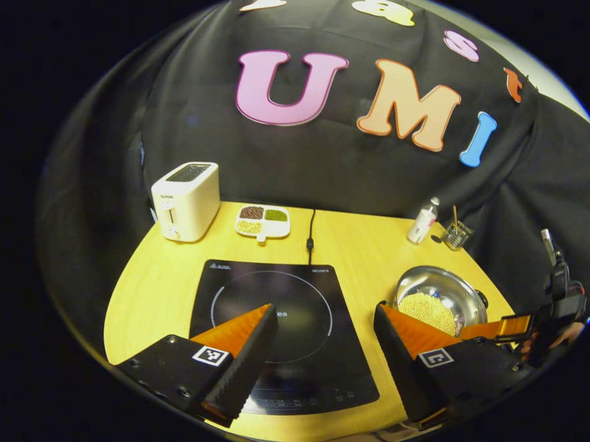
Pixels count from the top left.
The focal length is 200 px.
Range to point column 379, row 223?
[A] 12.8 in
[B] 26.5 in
[B] 26.5 in
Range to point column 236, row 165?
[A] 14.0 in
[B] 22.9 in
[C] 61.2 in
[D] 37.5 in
[B] 22.9 in
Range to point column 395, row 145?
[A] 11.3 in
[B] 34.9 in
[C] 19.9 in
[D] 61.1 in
[C] 19.9 in
